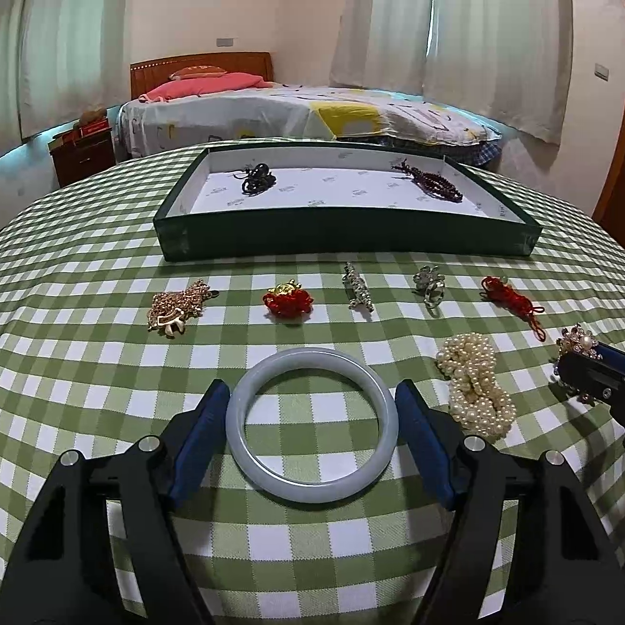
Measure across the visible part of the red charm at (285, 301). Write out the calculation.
True span ≈ 2.2 cm
Edges: (269, 309), (307, 292)
Span in the image = sqrt((307 - 269)^2 + (309 - 292)^2) = 42 px
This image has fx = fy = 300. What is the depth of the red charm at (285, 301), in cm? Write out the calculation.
Depth = focal length * true span / span in the image = 300 * 2.2 / 42 = 15.7 cm
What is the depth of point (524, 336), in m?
0.160
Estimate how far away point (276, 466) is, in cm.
10.4
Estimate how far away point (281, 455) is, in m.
0.107
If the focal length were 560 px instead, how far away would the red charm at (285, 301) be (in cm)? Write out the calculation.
Depth = focal length * true span / span in the image = 560 * 2.2 / 42 = 29.3 cm
